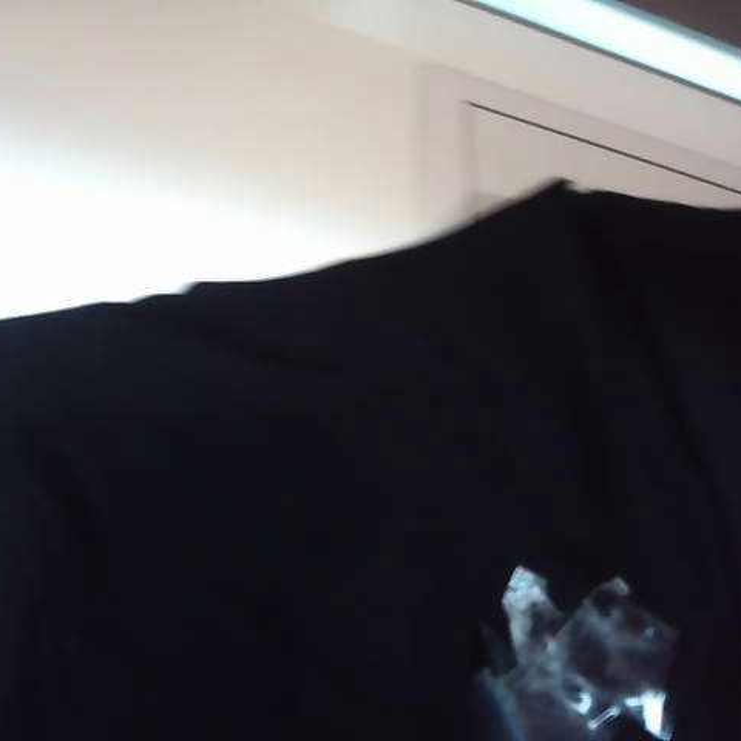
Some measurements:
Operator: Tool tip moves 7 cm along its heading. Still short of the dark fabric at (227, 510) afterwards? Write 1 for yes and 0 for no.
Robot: 0
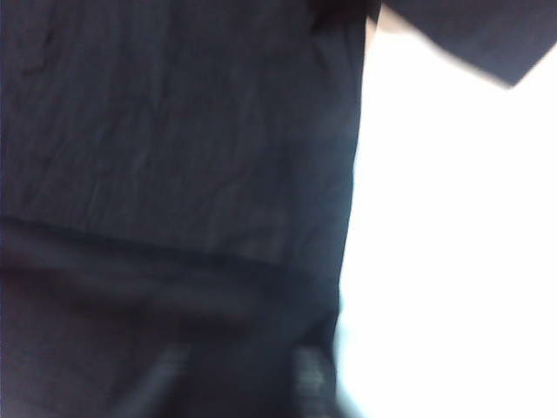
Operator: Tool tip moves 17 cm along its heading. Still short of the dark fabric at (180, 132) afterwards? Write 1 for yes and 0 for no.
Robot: 0
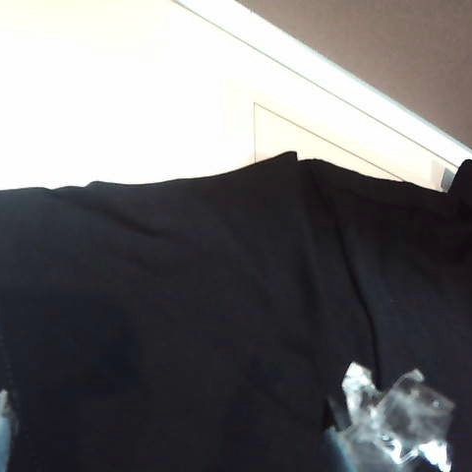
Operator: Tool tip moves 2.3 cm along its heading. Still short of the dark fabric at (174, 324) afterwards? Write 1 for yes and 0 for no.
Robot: 1
